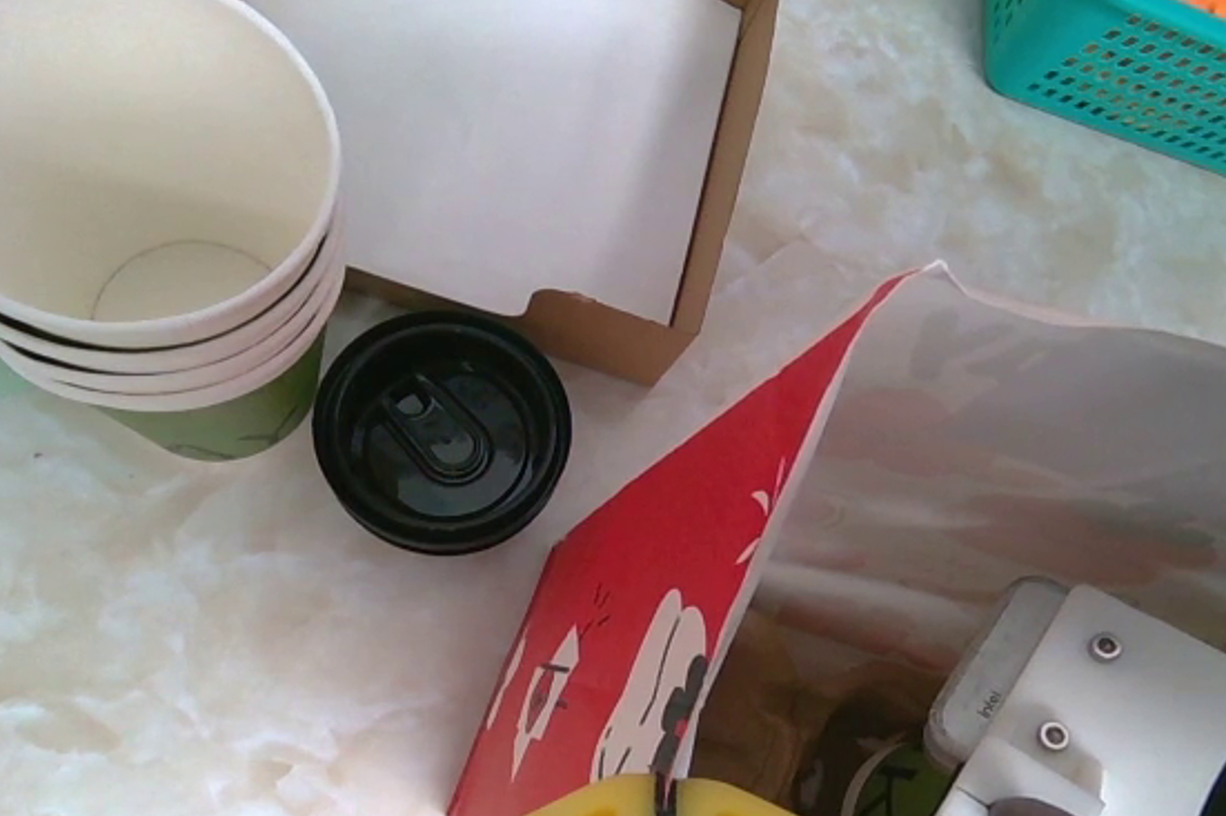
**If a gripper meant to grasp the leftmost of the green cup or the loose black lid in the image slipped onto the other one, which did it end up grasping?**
the green cup

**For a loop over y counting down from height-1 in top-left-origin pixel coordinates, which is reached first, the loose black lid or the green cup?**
the green cup

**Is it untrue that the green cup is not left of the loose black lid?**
no

